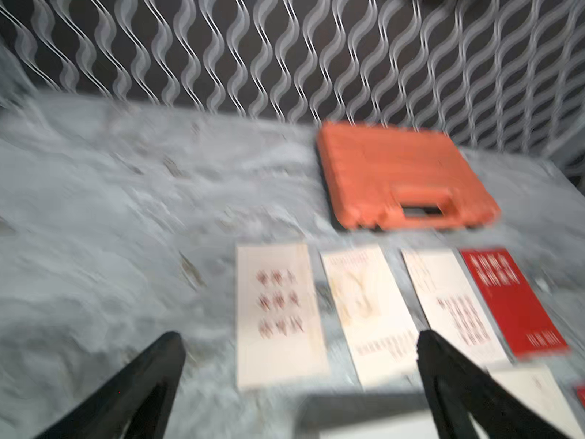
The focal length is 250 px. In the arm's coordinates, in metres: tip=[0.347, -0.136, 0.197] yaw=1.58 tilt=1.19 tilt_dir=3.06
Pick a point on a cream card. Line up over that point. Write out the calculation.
Cream card: at (282, 351)
Where the gripper would land: (261, 398)
Offset right in the picture: about 0.017 m
Offset up in the picture: about 0.038 m
Picture right, in the arm's axes = (cos(yaw), sin(yaw)) = (cos(1.58), sin(1.58)) = (-0.009, 1.000)
Picture up, in the arm's axes = (-sin(yaw), cos(yaw)) = (-1.000, -0.009)
Move = offset right * picture right + offset up * picture up = 0.017 * (-0.009, 1.000) + 0.038 * (-1.000, -0.009) = (-0.038, 0.017) m
New position = tip + move = (0.347, -0.136) + (-0.038, 0.017) = (0.309, -0.119) m
Distance to move = sqrt((-0.038)^2 + 0.017^2) = 0.042 m
Lined up before moving (within 0.02 m)? 0.042 >= 0.02, so no
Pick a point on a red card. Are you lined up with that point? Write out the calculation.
Red card: at (530, 333)
Where the gripper would land: (261, 398)
Offset right in the picture: about 0.356 m
Offset up in the picture: about 0.072 m
Picture right, in the arm's axes = (cos(yaw), sin(yaw)) = (cos(1.58), sin(1.58)) = (-0.009, 1.000)
Picture up, in the arm's axes = (-sin(yaw), cos(yaw)) = (-1.000, -0.009)
Move = offset right * picture right + offset up * picture up = 0.356 * (-0.009, 1.000) + 0.072 * (-1.000, -0.009) = (-0.075, 0.355) m
New position = tip + move = (0.347, -0.136) + (-0.075, 0.355) = (0.272, 0.219) m
Distance to move = sqrt((-0.075)^2 + 0.355^2) = 0.363 m
Lined up (within 0.02 m)? 0.363 >= 0.02, so no
